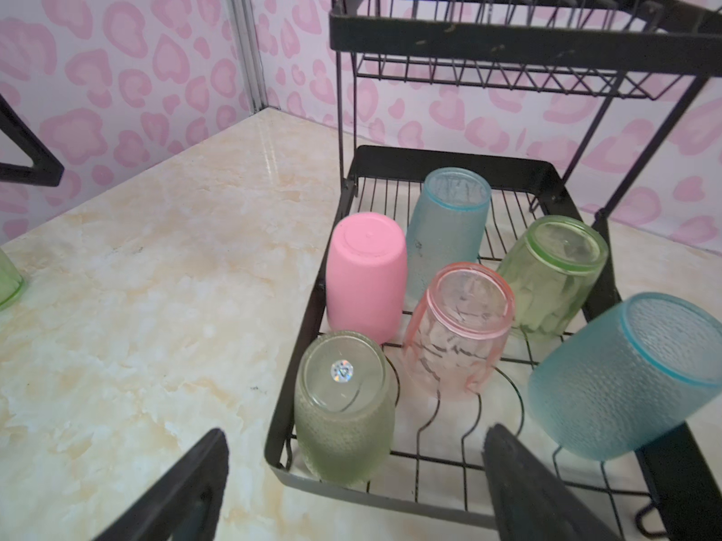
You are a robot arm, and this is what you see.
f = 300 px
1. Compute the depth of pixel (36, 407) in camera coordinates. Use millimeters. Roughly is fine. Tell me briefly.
From the lens, pixel (36, 407) is about 273 mm away.
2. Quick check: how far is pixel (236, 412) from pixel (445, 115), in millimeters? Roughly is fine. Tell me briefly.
As the crow flies, pixel (236, 412) to pixel (445, 115) is 538 mm.
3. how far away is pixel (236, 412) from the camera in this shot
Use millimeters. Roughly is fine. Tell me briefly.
Measured from the camera, pixel (236, 412) is 277 mm away.
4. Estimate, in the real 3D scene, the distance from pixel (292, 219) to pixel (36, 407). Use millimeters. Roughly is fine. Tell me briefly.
Pixel (36, 407) lies at a distance from pixel (292, 219) of about 330 mm.
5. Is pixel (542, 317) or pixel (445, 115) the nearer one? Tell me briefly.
Looking at pixel (542, 317) and pixel (445, 115), the camera sits closer to pixel (542, 317).
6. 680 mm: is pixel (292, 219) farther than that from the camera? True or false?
false
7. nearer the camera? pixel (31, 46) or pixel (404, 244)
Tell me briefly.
Comparing pixel (31, 46) and pixel (404, 244), the smaller distance from the camera belongs to pixel (404, 244).
